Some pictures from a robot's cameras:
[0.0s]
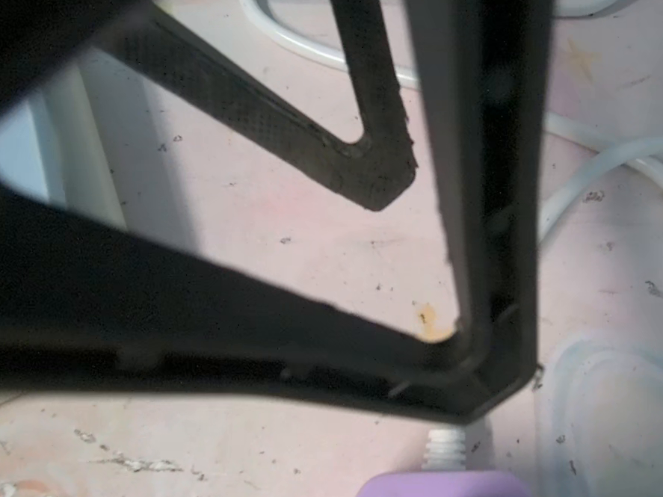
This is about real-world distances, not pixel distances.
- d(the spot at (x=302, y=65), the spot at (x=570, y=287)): 14.5 cm
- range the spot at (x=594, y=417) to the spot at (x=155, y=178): 18.6 cm
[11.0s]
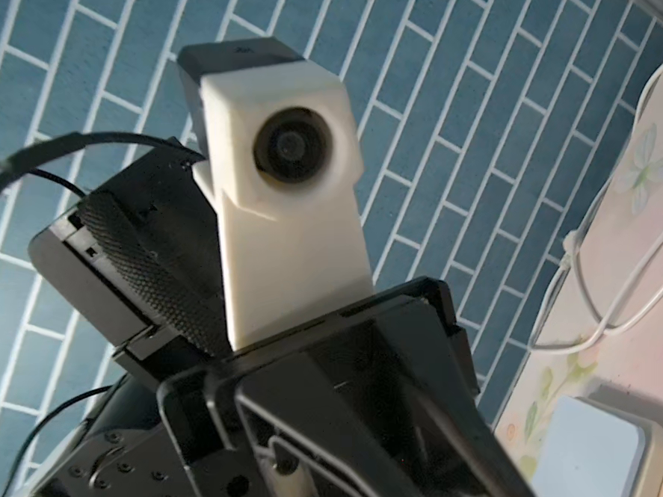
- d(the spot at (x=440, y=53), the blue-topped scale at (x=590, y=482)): 48.2 cm
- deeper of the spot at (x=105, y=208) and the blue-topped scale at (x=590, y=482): the blue-topped scale at (x=590, y=482)
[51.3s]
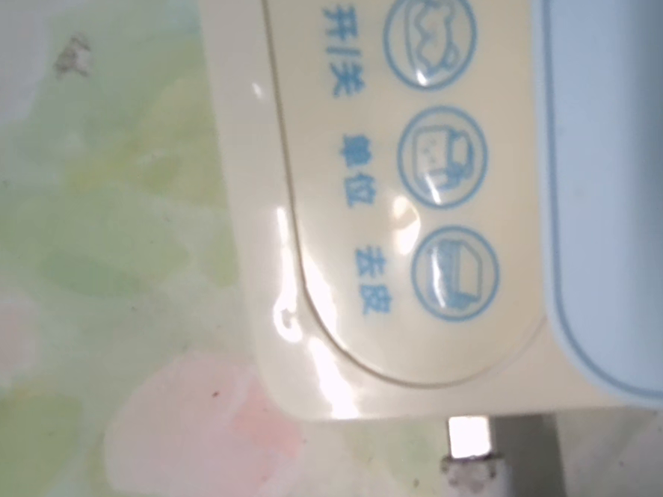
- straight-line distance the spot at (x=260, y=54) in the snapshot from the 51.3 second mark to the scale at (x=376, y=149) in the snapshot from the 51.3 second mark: 2.3 cm
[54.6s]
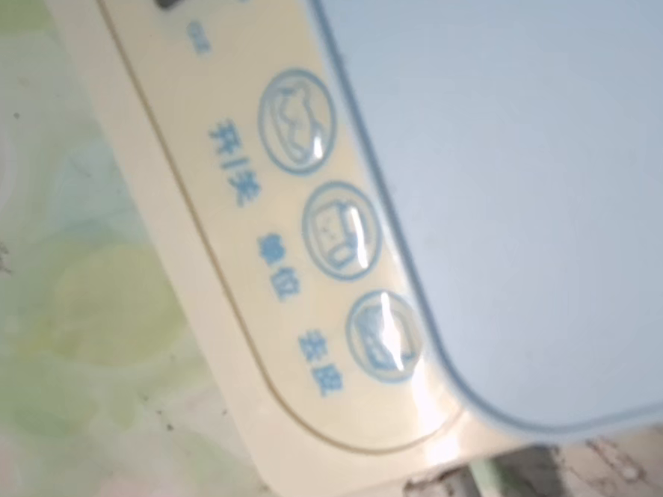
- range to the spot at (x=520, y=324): 6.8 cm
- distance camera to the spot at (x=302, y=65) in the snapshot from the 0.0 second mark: 23.8 cm
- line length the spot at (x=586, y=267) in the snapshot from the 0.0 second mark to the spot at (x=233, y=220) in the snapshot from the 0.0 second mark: 13.7 cm
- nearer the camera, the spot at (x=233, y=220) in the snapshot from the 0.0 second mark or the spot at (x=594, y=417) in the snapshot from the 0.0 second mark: the spot at (x=594, y=417) in the snapshot from the 0.0 second mark
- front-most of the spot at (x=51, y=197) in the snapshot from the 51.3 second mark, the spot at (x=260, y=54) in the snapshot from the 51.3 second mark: the spot at (x=260, y=54) in the snapshot from the 51.3 second mark
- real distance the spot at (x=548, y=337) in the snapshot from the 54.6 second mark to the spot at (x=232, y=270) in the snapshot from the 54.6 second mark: 6.1 cm
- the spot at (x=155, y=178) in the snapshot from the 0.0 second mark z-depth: 22.4 cm
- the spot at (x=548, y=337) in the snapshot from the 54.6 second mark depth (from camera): 6.7 cm
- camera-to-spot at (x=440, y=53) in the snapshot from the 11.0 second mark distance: 62.2 cm
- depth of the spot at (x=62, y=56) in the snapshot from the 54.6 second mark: 12.4 cm
